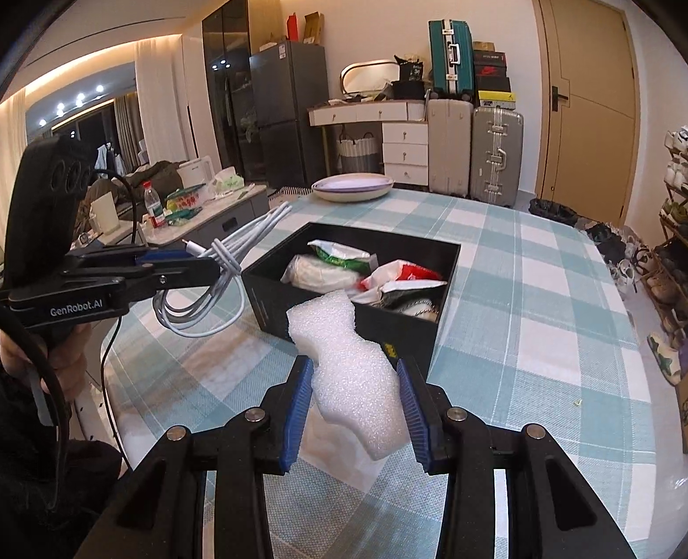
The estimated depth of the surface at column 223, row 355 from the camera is 9.9 inches.
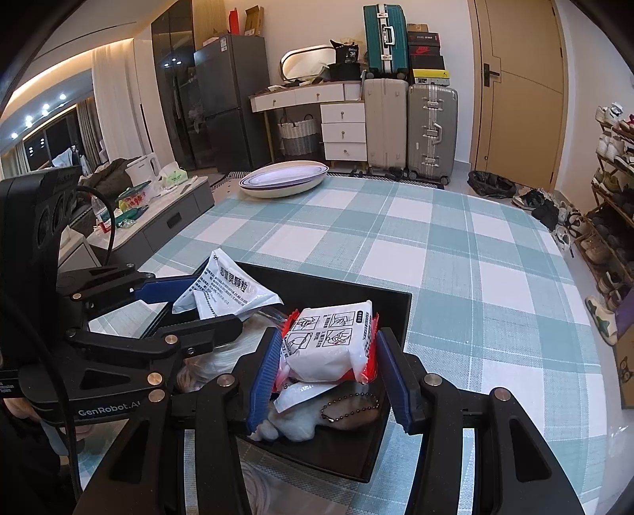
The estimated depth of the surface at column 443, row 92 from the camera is 43.6 inches.
